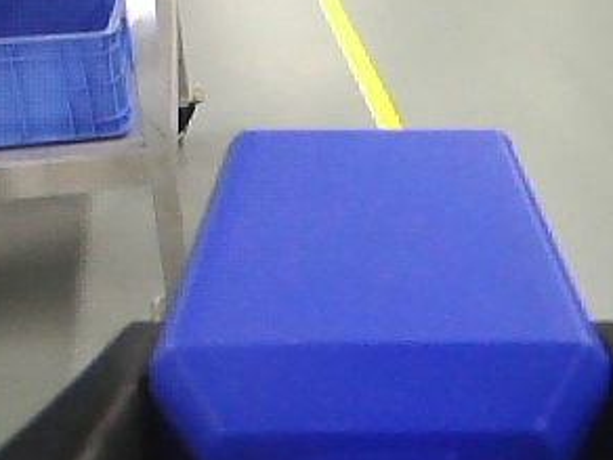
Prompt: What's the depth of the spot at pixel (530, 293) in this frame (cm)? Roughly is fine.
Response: I'd say 11cm.

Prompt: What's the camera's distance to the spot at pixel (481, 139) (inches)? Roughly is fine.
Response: That's 6in.

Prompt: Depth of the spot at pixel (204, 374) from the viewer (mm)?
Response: Looks like 100mm.

